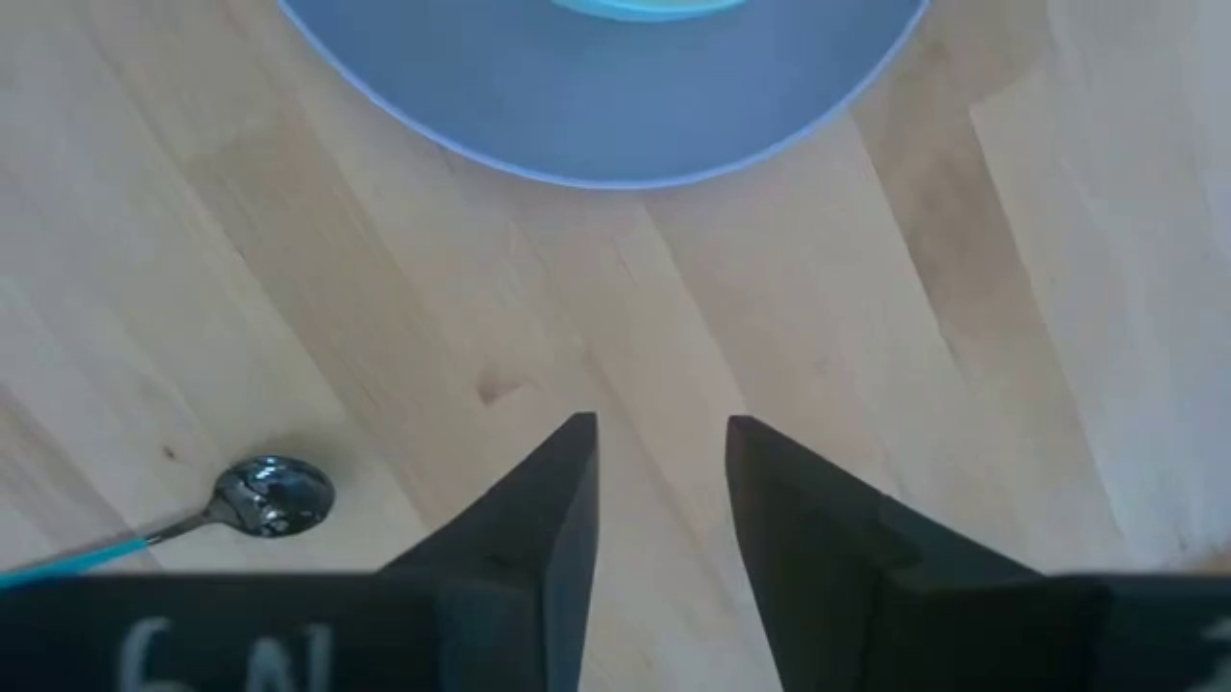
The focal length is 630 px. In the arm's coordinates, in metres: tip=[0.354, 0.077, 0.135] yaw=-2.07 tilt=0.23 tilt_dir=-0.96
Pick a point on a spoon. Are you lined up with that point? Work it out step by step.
Spoon: at (272, 500)
Where the gripper would land: (603, 335)
Gap right in the picture ≈ -0.132 m
Gap up in the picture ≈ -0.062 m
Picture right, in the arm's axes = (cos(yaw), sin(yaw)) = (cos(-2.07), sin(-2.07)) = (-0.479, -0.878)
Picture up, in the arm's axes = (-sin(yaw), cos(yaw)) = (0.878, -0.479)
Move = gap right × picture right + gap up × picture up = -0.132 × (-0.479, -0.878) + (-0.062) × (0.878, -0.479) = (0.009, 0.146) m
New position = tip + move = (0.354, 0.077) + (0.009, 0.146) = (0.363, 0.223) m
Distance to move = √(0.009² + 0.146²) = 0.146 m
Lined up (within 0.02 m)? 0.146 ≥ 0.02, so no
